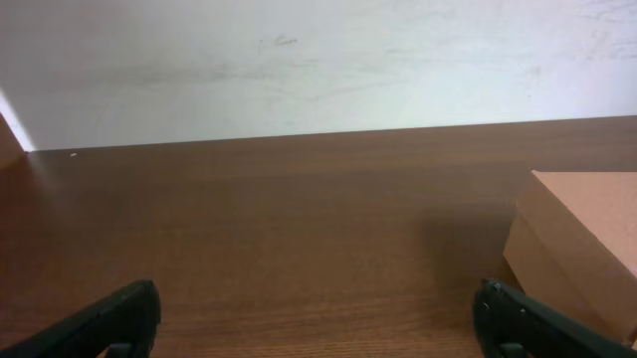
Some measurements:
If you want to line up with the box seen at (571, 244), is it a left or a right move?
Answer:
right
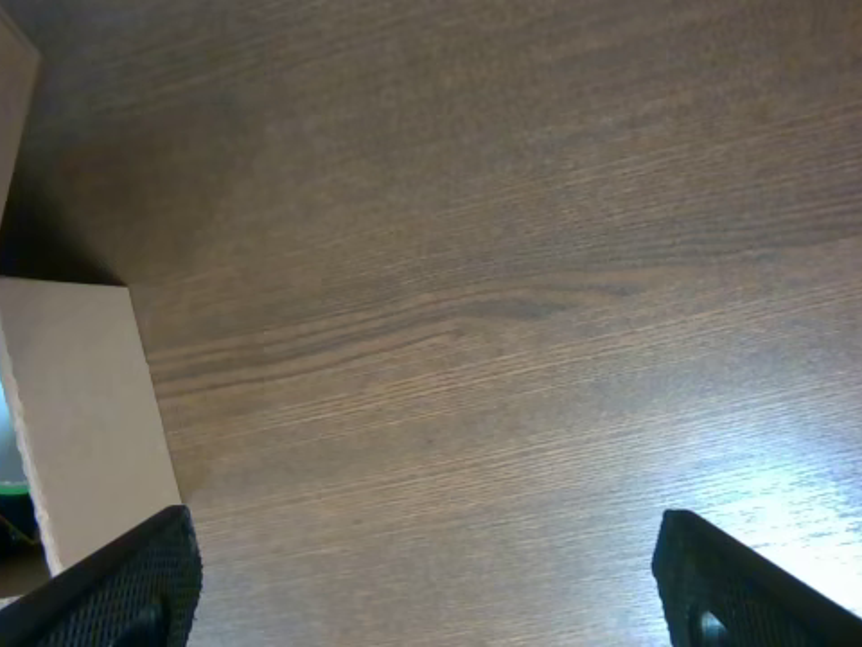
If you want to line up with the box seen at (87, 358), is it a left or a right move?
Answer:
left
